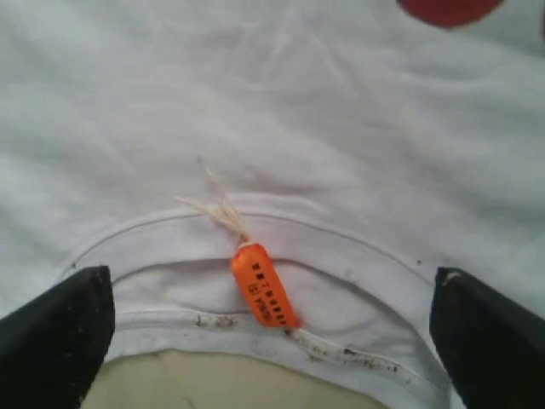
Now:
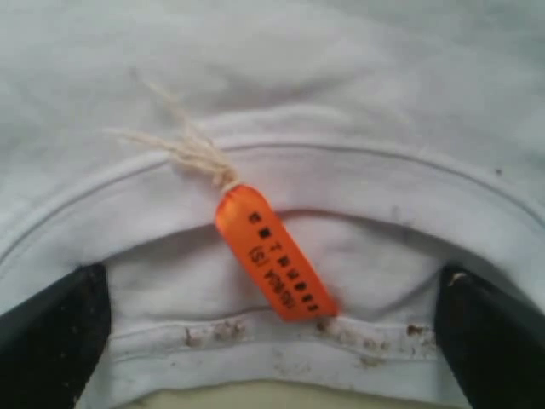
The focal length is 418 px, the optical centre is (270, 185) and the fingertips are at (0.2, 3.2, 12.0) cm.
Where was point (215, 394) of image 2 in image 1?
[208, 358]
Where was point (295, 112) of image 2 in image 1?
[296, 201]
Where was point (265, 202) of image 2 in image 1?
[265, 253]
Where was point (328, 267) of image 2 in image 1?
[298, 298]
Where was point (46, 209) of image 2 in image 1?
[124, 226]
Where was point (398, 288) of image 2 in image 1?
[342, 321]
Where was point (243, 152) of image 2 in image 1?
[257, 217]
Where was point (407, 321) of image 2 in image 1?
[345, 345]
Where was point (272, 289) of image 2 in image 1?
[258, 308]
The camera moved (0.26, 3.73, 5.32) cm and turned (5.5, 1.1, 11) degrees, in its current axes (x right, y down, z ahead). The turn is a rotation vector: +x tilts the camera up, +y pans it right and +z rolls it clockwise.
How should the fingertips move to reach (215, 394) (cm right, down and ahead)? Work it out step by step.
Same point in image 1: (208, 358)
Lens distortion: small
With the camera's turn undone = (208, 358) rotated by (-5.5, -1.1, -11) degrees = (237, 417)
Disparity in y = 417 − 394 = 23 px
Pixels from centre = 417 − 185 = 232 px
Depth = (focal length × move down − pixels from centre × move ahead) ÷ disparity = (418 × 3.73 − 232 × 5.32) ÷ 23 = (1559.14 − 1234.24) ÷ 23 = 324.9 ÷ 23 = 14.1 cm
Right of the camera = (x − centre x) × depth ÷ focal length = (215 − 270) × 14.1 ÷ 418 = -1.9 cm
Down from the camera = (y − centre y) × depth ÷ focal length = (394 − 185) × 14.1 ÷ 418 = 7.0 cm
Offset = (right, down, depth) − fingertips = (-1.9, 7.0, 14.1) − (0.2, 3.2, 12.0) = (-2.1, 3.8, 2.1) cm
Between the fingers? no
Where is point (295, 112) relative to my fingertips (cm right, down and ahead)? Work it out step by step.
Same point in image 1: (296, 201)
Lens distortion: small
With the camera's turn undone = (296, 201) rotated by (-5.5, -1.1, -11) degrees = (295, 237)
Disparity in y = 237 − 112 = 125 px
Pixels from centre = 237 − 185 = 52 px
Depth = (focal length × move down − pixels from centre × move ahead) ÷ disparity = (418 × 3.73 − 52 × 5.32) ÷ 125 = (1559.14 − 276.64) ÷ 125 = 1282.5 ÷ 125 = 10.3 cm
Right of the camera = (x − centre x) × depth ÷ focal length = (295 − 270) × 10.3 ÷ 418 = 0.6 cm
Down from the camera = (y − centre y) × depth ÷ focal length = (112 − 185) × 10.3 ÷ 418 = -1.8 cm
Offset = (right, down, depth) − fingertips = (0.6, -1.8, 10.3) − (0.2, 3.2, 12.0) = (0.4, -5.0, -1.7) cm
Between the fingers? no
